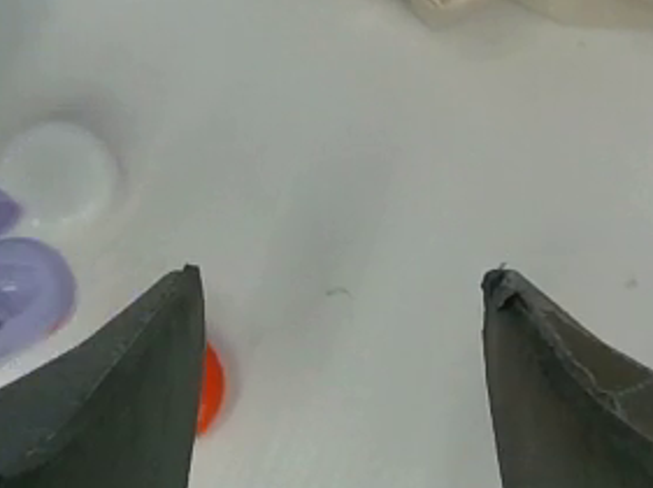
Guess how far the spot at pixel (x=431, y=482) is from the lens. 367mm
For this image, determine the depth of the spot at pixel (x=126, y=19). 394mm
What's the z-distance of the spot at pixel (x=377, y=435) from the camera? 369mm
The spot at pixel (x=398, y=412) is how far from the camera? 371mm
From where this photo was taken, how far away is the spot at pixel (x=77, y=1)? 395mm
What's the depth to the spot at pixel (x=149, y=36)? 393mm
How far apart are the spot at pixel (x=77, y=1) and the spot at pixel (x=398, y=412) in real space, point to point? 224mm
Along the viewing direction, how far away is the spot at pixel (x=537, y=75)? 396mm
